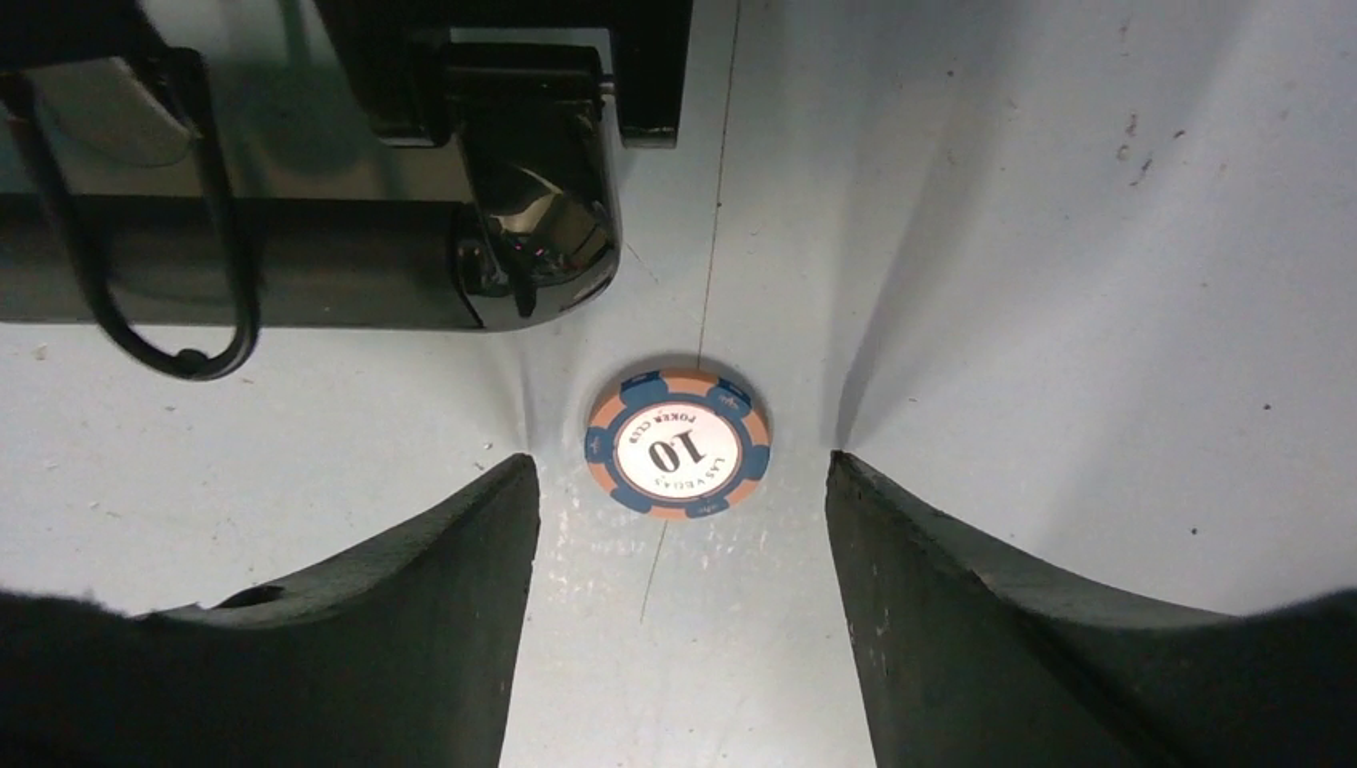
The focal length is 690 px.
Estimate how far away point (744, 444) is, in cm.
15.0
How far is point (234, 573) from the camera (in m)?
0.180
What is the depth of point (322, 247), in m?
0.105
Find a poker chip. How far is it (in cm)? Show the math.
Pixel: (676, 439)
Edges: (584, 444), (770, 444)
Size in the image = 770 − 584 = 186 px
Real size ≈ 4.0 cm
Distance from the camera = focal length × real size / size in the image = 690 × 4.0 / 186 = 14.8 cm
